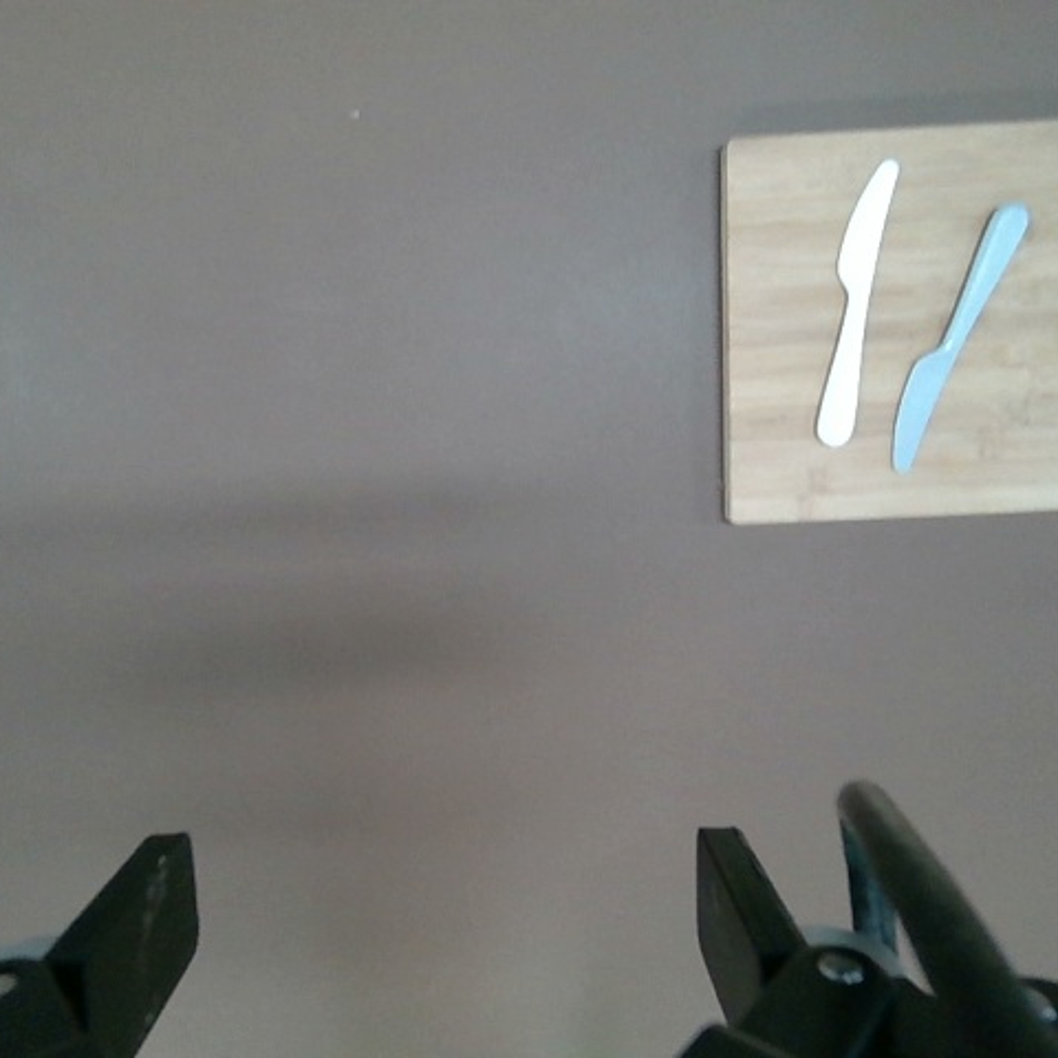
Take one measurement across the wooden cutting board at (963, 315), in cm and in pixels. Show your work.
True span ~ 23.9 cm
Opposite edges: (955, 127), (972, 512)
Span in pixels = sqrt((972 - 955)**2 + (512 - 127)**2) = 385 px
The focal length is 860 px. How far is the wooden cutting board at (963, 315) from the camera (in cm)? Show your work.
Distance = focal length * true span / span in pixels = 860 * 23.9 / 385 = 53.4 cm
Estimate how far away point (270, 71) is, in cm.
52.7
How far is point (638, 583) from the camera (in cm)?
57.3
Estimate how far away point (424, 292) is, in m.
0.546
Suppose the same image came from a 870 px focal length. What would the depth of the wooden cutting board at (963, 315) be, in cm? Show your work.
Distance = focal length * true span / span in pixels = 870 * 23.9 / 385 = 54.0 cm
